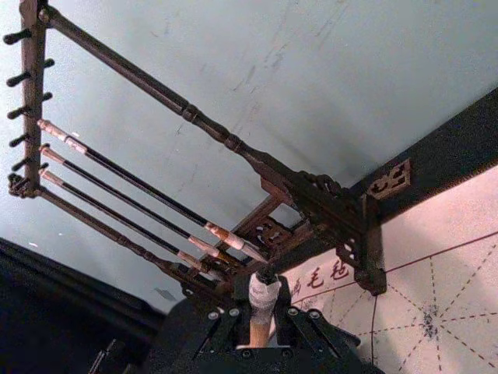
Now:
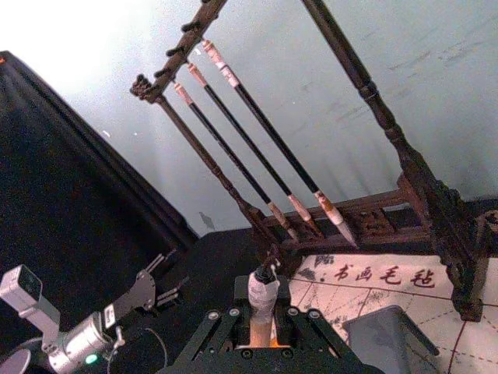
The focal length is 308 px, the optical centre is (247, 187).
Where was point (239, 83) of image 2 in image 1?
[88, 149]
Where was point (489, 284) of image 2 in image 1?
[386, 250]
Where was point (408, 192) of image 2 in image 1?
[275, 192]
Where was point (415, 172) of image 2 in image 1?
[270, 171]
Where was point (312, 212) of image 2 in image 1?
[218, 246]
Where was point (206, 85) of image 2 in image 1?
[64, 161]
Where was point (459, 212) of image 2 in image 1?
[333, 193]
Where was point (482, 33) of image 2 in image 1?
[283, 37]
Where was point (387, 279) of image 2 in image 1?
[312, 284]
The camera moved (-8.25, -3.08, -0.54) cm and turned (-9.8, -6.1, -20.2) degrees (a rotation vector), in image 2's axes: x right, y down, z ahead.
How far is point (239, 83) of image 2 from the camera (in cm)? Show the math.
Same point in image 1: (88, 149)
Lens distortion: small
With the camera's turn undone = (88, 149) rotated by (9.8, 6.1, 20.2) degrees = (152, 50)
Parallax in x = 152 - 239 = -87 px
Pixels from centre = 152 - 247 = -95 px
Depth = (focal length * move right - pixels from centre * move ahead) / parallax = (308 * (-8.25) - (-95) * (-0.54)) / (-87) = (-2541 - 51.3) / (-87) = -2592.3 / (-87) = 29.8 cm
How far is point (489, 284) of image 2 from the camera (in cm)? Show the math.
Same point in image 1: (386, 250)
Lens distortion: small
With the camera's turn undone = (386, 250) rotated by (9.8, 6.1, 20.2) degrees = (399, 250)
Parallax in x = 399 - 489 = -90 px
Pixels from centre = 399 - 247 = 152 px
Depth = (focal length * move right - pixels from centre * move ahead) / parallax = (308 * (-8.25) - 152 * (-0.54)) / (-90) = (-2541 - (-82.08)) / (-90) = -2458.92 / (-90) = 27.3 cm
